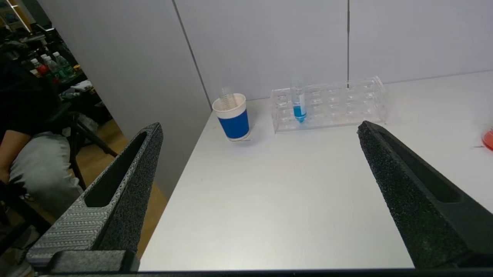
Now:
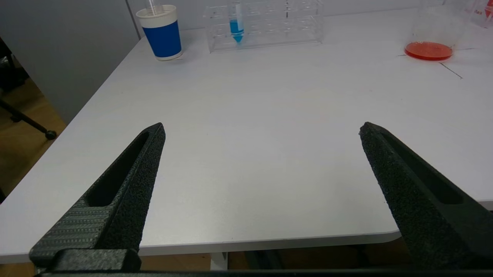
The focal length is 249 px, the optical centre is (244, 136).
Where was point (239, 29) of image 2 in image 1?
[302, 113]
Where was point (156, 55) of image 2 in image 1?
[228, 136]
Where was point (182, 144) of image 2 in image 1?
[255, 249]
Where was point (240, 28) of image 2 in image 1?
[303, 113]
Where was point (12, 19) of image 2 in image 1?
[117, 95]
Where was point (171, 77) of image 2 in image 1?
[242, 163]
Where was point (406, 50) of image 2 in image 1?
[484, 141]
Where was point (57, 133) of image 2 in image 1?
hidden
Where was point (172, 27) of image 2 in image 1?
[242, 115]
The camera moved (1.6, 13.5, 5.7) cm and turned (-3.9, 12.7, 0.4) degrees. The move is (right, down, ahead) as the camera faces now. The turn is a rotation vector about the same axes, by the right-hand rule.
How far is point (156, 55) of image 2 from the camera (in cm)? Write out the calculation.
In image 1: (228, 136)
Lens distortion: small
Corrected for the turn = (228, 136) rotated by (3.9, -12.7, -0.4) degrees = (171, 119)
Disparity in y = 119 − 55 = 64 px
Pixels from centre = 119 − 136 = -17 px
Depth = (focal length × move down − pixels from centre × move ahead) ÷ disparity = (249 × 13.5 − (-17) × 5.7) ÷ 64 = (3361.5 − (-96.9)) ÷ 64 = 3458.4 ÷ 64 = 54.0 cm
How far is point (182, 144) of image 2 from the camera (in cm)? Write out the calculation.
In image 1: (255, 249)
Lens distortion: small
Corrected for the turn = (255, 249) rotated by (3.9, -12.7, -0.4) degrees = (201, 231)
Disparity in y = 231 − 144 = 87 px
Pixels from centre = 231 − 136 = 95 px
Depth = (focal length × move down − pixels from centre × move ahead) ÷ disparity = (249 × 13.5 − 95 × 5.7) ÷ 87 = (3361.5 − 541.5) ÷ 87 = 2820 ÷ 87 = 32.4 cm
